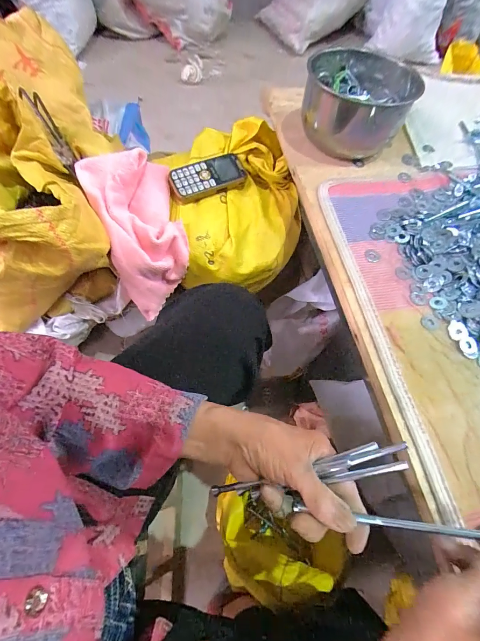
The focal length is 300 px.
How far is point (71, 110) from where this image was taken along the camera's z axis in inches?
20.38

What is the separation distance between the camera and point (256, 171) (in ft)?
1.741

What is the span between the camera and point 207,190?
50.0cm

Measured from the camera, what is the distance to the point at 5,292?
456 mm

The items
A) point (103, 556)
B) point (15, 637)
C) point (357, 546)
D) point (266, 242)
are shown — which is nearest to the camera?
point (15, 637)

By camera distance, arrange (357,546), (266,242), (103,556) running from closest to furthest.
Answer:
(357,546), (103,556), (266,242)

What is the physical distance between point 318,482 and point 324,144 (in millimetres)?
480

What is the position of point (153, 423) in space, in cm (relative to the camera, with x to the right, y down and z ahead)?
(-8.2, 9.6, 28.3)

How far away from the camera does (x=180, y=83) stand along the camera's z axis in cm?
150.3

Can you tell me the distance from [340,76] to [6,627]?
739 mm

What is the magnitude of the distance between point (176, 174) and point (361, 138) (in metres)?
0.293

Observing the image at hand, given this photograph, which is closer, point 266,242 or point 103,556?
point 103,556

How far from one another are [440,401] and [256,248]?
0.322 m

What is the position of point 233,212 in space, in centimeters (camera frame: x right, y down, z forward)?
(-1.1, -18.1, 50.5)

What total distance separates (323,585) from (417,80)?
0.745m

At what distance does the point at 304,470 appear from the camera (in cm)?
24.3

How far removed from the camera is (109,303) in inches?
22.10

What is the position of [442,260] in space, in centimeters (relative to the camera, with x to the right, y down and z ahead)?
(25.3, -7.5, 37.6)

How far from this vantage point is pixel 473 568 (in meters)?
0.192

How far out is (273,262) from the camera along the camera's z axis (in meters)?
0.497

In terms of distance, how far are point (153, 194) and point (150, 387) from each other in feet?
1.062

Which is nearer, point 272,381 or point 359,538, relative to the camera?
point 359,538
